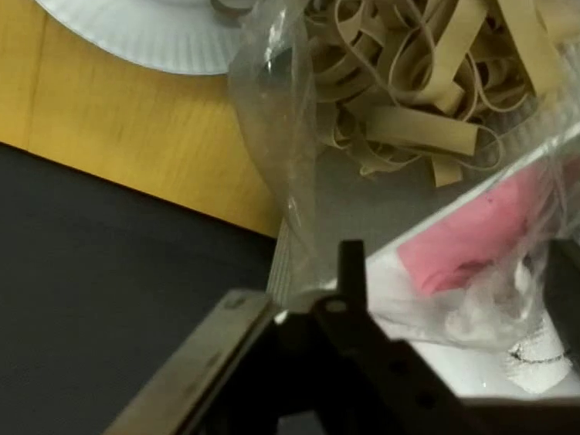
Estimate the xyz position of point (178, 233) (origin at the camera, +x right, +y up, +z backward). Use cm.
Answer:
(-9.9, -1.5, -53.3)

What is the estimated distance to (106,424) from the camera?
1.425ft

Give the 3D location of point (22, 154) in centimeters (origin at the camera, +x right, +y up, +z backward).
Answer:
(-22.2, 5.3, -50.7)

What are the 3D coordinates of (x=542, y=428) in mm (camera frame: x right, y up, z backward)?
(40, -33, -86)

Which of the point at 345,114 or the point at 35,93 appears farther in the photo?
the point at 35,93

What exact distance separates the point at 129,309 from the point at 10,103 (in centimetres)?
18.5

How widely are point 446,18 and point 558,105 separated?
0.217 feet

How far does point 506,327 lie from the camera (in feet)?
1.395

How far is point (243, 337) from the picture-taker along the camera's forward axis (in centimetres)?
11.2

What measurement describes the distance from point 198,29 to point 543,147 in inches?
9.94

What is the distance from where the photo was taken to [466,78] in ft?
0.734

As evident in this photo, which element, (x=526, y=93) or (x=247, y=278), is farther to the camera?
(x=247, y=278)

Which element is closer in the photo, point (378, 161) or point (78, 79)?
point (378, 161)

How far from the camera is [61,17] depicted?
394 mm

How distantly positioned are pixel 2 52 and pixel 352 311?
0.407 metres

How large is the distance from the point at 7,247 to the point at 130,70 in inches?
7.24

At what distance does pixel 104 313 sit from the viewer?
0.486 meters

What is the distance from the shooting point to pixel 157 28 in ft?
1.309

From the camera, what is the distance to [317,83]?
0.241 m

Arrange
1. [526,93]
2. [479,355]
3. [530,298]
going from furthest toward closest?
[479,355] > [530,298] > [526,93]

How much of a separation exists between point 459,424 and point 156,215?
0.475m

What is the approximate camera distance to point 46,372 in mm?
448

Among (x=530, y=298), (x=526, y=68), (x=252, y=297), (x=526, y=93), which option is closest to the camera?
(x=252, y=297)
